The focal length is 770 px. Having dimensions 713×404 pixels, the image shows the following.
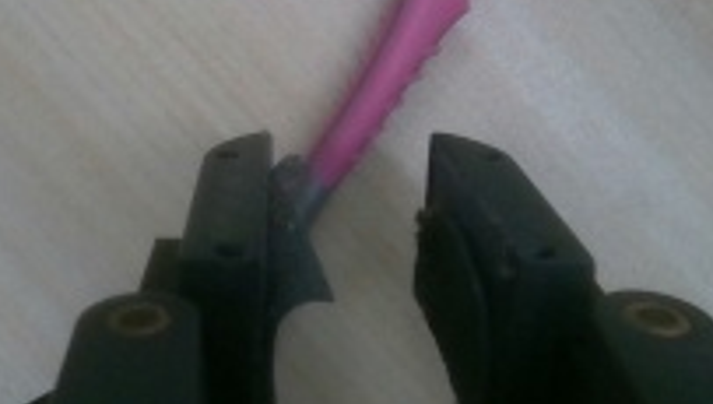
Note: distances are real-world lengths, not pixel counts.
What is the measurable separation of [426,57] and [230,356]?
67 millimetres

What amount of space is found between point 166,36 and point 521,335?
0.255 ft

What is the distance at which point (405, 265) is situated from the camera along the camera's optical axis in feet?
0.432

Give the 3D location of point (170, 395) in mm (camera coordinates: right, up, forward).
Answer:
(-15, -15, 60)

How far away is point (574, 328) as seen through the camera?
76mm

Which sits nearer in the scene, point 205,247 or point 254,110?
point 205,247

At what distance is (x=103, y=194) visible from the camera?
0.410 ft

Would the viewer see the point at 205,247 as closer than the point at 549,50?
Yes

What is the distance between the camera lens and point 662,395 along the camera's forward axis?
0.063m

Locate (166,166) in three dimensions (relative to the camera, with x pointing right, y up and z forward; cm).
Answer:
(-3.2, 0.6, 12.6)

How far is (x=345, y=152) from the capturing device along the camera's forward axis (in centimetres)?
12.4

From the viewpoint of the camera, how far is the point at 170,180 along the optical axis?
0.126 m

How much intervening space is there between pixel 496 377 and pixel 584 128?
66 mm

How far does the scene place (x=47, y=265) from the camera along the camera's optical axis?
4.93 inches

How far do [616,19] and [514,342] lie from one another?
2.99 inches

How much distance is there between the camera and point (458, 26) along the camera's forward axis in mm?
128

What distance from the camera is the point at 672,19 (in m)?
0.132

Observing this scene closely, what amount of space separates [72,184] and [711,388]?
9.8 centimetres

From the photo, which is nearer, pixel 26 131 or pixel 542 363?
pixel 542 363

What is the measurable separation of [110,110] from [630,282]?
9.2cm

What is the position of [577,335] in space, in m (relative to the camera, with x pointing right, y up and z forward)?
(0.021, -0.012, 0.076)
